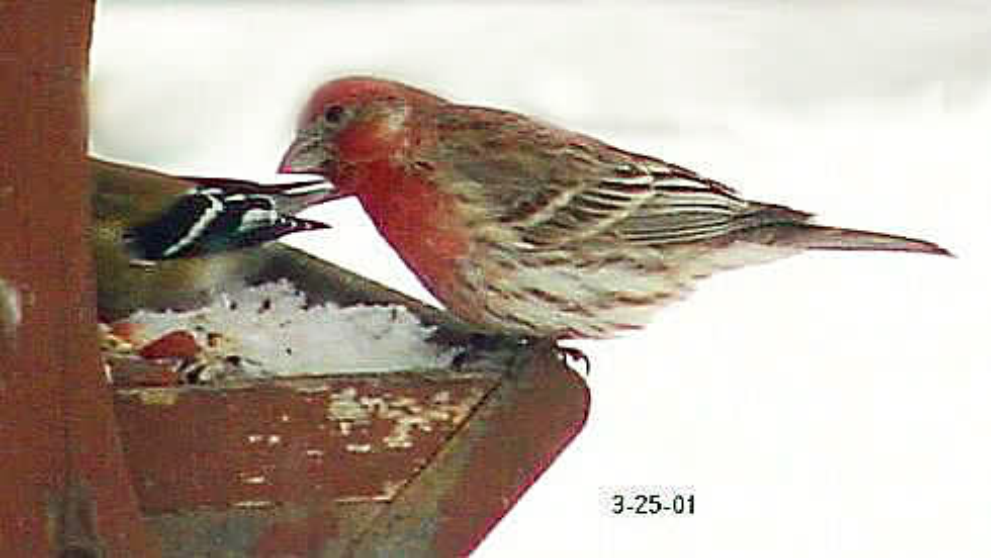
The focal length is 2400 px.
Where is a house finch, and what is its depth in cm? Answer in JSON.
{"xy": [541, 211], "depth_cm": 48.6}
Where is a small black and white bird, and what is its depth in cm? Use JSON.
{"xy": [185, 233], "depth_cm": 48.6}
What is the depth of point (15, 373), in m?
0.465
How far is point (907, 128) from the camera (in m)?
0.493
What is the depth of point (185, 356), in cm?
47.9
